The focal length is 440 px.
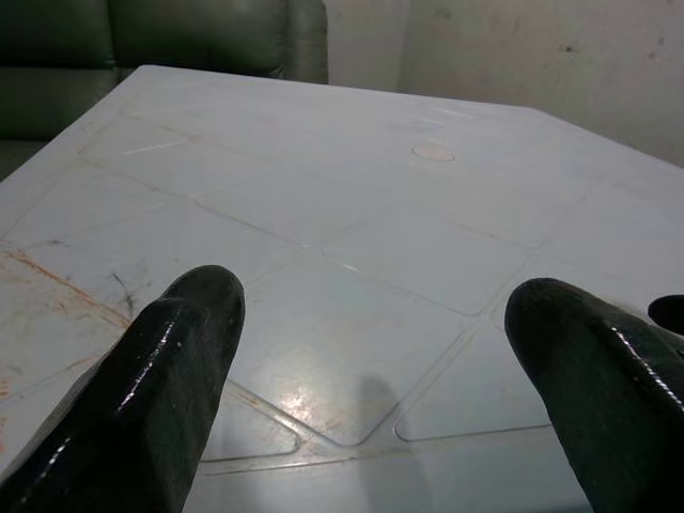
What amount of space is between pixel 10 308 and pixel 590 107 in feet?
3.313

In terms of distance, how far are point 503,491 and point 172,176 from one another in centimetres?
31.9

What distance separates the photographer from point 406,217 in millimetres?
347

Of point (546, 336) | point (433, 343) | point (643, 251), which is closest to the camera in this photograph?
point (546, 336)

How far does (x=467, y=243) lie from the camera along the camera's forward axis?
0.323 m

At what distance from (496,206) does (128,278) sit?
0.305 meters

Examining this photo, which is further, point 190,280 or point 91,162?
point 91,162

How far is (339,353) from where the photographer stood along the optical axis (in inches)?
8.14

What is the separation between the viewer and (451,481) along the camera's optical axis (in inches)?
6.24

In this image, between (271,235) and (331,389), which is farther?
(271,235)

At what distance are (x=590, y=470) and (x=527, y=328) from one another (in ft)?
0.100

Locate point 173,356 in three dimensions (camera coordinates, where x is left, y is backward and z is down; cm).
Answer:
(2.7, -6.6, 1.5)

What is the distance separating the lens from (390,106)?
72.8 cm

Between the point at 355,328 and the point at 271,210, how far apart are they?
0.139m

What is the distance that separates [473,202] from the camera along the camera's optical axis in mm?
394

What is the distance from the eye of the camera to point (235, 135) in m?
0.473

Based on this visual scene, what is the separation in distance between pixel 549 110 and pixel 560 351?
41.00 inches

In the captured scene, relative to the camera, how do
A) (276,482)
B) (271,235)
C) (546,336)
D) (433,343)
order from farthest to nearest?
(271,235), (433,343), (276,482), (546,336)

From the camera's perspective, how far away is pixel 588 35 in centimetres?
89.1

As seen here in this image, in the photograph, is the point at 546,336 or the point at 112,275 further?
the point at 112,275

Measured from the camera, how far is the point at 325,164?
429 mm

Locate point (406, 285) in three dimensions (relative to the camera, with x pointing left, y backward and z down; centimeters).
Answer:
(-3.6, -26.3, 1.7)

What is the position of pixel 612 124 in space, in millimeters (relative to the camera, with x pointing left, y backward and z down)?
(-527, -858, -266)
